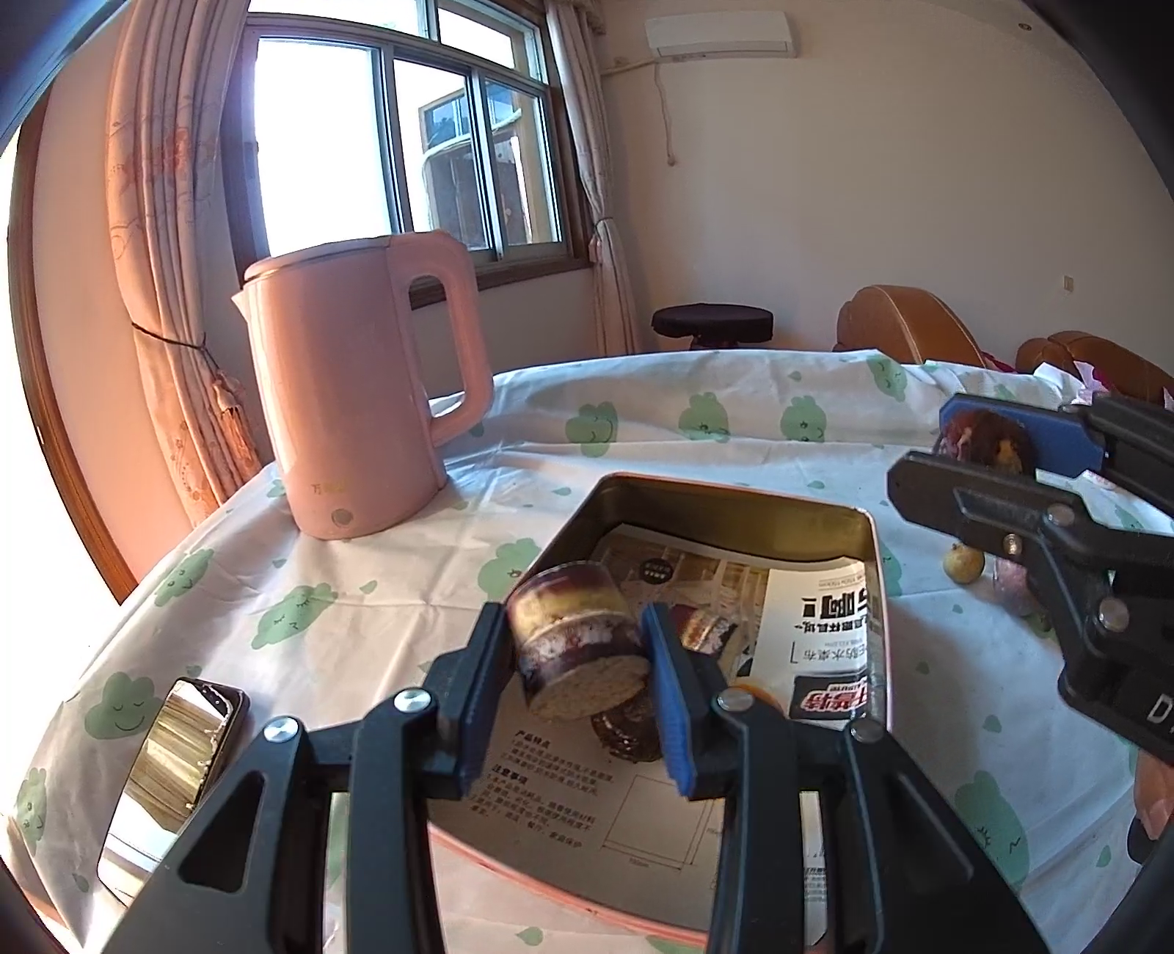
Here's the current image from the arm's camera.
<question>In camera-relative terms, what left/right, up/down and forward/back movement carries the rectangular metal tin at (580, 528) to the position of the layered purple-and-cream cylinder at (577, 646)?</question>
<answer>left by 0.003 meters, down by 0.018 meters, back by 0.132 meters</answer>
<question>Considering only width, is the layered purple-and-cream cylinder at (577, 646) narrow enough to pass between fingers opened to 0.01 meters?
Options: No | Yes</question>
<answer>No</answer>
